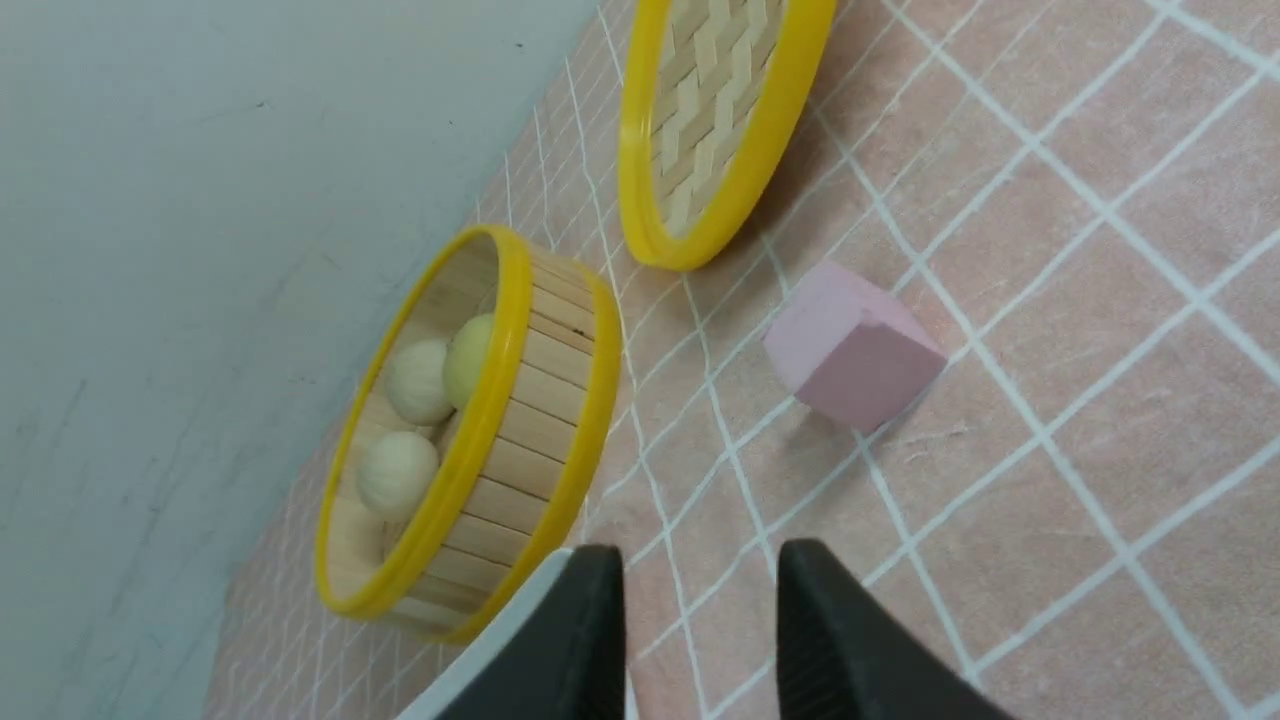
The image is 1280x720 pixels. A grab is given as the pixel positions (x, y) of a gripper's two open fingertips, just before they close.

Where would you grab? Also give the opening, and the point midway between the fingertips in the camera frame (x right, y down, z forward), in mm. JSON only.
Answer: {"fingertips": [[813, 422], [933, 287]], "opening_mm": 58, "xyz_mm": [67, -6, 286]}

